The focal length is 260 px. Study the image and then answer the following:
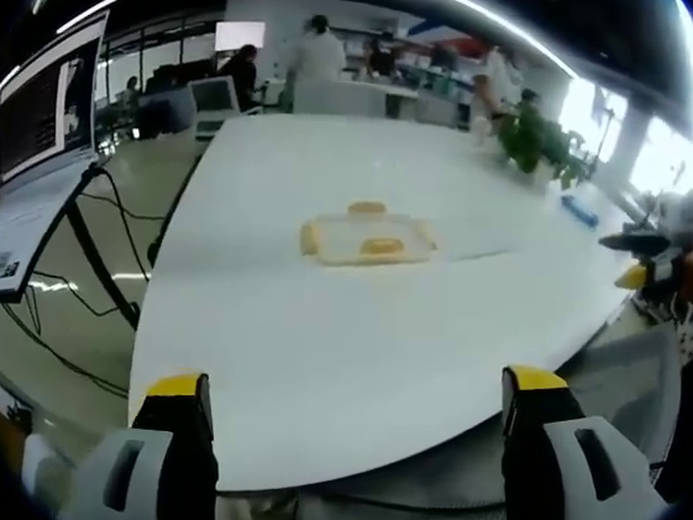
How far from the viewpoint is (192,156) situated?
2414 millimetres

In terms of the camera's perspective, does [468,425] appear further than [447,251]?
No

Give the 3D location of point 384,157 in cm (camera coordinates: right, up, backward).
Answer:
(10.5, 28.5, -68.5)

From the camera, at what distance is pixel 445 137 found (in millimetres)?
1024

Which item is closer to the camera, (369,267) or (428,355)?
(428,355)

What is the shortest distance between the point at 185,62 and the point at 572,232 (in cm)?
593.6

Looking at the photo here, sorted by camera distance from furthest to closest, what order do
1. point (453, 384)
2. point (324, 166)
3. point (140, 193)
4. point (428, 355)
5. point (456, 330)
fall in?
point (140, 193), point (324, 166), point (456, 330), point (428, 355), point (453, 384)

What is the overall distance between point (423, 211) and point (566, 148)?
0.698 metres

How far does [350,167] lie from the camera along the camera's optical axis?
0.597 metres

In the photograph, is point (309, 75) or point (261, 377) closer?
point (261, 377)

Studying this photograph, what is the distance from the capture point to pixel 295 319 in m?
0.283

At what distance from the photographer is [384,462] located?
0.584ft

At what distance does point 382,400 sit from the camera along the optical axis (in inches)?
8.81

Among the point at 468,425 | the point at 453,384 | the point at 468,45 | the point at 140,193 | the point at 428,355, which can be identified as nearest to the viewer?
the point at 468,425

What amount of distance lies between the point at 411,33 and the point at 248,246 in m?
5.821

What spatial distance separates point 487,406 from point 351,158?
2.012 feet

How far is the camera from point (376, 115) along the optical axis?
44.30 inches

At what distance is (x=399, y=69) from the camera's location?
3.959 meters

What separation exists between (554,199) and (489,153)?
0.339 meters

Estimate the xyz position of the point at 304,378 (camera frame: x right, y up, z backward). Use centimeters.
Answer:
(-4.1, -11.5, -23.3)

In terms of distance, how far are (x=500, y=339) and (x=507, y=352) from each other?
2.1 cm

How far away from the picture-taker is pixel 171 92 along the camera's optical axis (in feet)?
8.712

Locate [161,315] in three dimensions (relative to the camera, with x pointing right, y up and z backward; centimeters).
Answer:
(-22.3, -6.8, -25.2)
